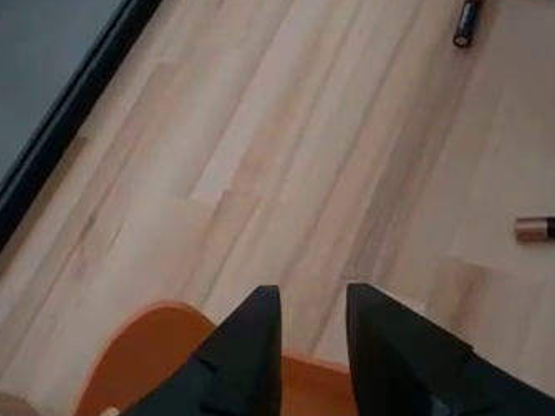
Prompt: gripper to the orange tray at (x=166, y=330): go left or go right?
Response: left

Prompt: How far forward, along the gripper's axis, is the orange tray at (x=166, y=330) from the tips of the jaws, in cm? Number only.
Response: 9.6

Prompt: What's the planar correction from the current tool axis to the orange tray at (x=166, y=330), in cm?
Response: 4.8 left and 6.4 down

